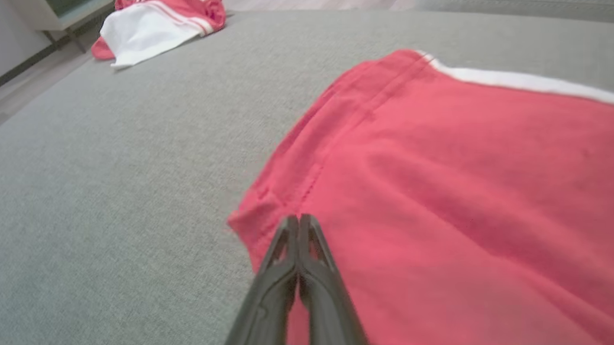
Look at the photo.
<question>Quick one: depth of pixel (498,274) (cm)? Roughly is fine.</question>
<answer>8 cm.</answer>
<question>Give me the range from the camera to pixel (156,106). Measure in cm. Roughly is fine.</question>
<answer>28 cm.</answer>
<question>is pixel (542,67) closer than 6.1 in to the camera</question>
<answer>No.</answer>
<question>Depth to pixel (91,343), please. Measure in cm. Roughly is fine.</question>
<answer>15 cm.</answer>
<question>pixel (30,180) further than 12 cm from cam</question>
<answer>Yes.</answer>
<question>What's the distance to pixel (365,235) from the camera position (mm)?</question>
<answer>94 mm.</answer>
